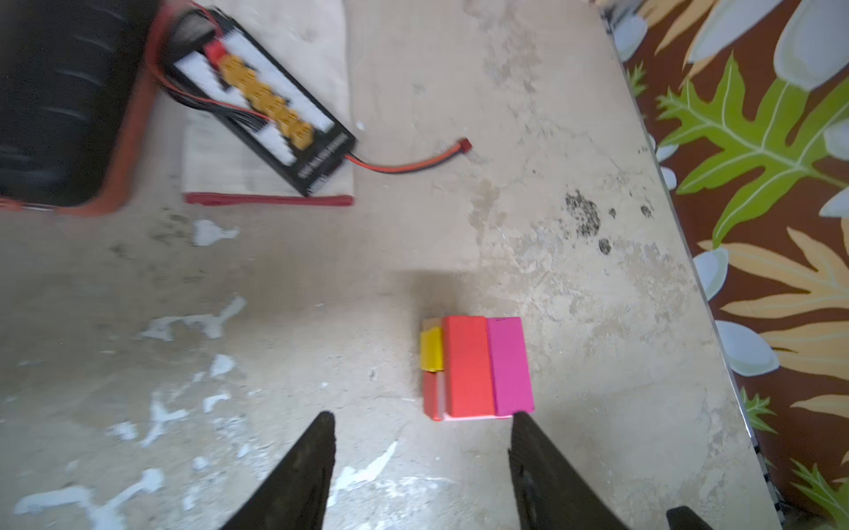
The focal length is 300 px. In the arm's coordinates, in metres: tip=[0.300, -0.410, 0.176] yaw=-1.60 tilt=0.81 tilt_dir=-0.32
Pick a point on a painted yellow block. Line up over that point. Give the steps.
Painted yellow block: at (431, 337)
Where the gripper would land: (360, 389)
Offset right in the picture: about 0.044 m
Offset up in the picture: about 0.036 m
Picture right, in the arm's axes = (cos(yaw), sin(yaw)) = (cos(-1.60), sin(-1.60)) = (-0.029, -1.000)
Picture up, in the arm's axes = (-sin(yaw), cos(yaw)) = (1.000, -0.029)
Move = offset right * picture right + offset up * picture up = 0.044 * (-0.029, -1.000) + 0.036 * (1.000, -0.029) = (0.035, -0.045) m
Goal = tip + move = (0.300, -0.410) + (0.035, -0.045) = (0.335, -0.455) m
Length of the move = sqrt(0.035^2 + (-0.045)^2) = 0.057 m
Lined up already (within 0.02 m)? 0.057 >= 0.02, so no
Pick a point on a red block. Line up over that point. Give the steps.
Red block: at (464, 341)
Where the gripper would land: (360, 389)
Offset right in the picture: about 0.059 m
Offset up in the picture: about 0.033 m
Picture right, in the arm's axes = (cos(yaw), sin(yaw)) = (cos(-1.60), sin(-1.60)) = (-0.029, -1.000)
Picture up, in the arm's axes = (-sin(yaw), cos(yaw)) = (1.000, -0.029)
Move = offset right * picture right + offset up * picture up = 0.059 * (-0.029, -1.000) + 0.033 * (1.000, -0.029) = (0.031, -0.060) m
Goal = tip + move = (0.300, -0.410) + (0.031, -0.060) = (0.331, -0.470) m
Length of the move = sqrt(0.031^2 + (-0.060)^2) = 0.068 m
Lined up already (within 0.02 m)? 0.068 >= 0.02, so no
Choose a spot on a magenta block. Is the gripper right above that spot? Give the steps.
Magenta block: at (508, 354)
Where the gripper would land: (360, 389)
Offset right in the picture: about 0.092 m
Offset up in the picture: about 0.025 m
Picture right, in the arm's axes = (cos(yaw), sin(yaw)) = (cos(-1.60), sin(-1.60)) = (-0.029, -1.000)
Picture up, in the arm's axes = (-sin(yaw), cos(yaw)) = (1.000, -0.029)
Move = offset right * picture right + offset up * picture up = 0.092 * (-0.029, -1.000) + 0.025 * (1.000, -0.029) = (0.022, -0.093) m
Goal = tip + move = (0.300, -0.410) + (0.022, -0.093) = (0.322, -0.503) m
Length of the move = sqrt(0.022^2 + (-0.093)^2) = 0.096 m
Lined up (within 0.02 m)? 0.096 >= 0.02, so no
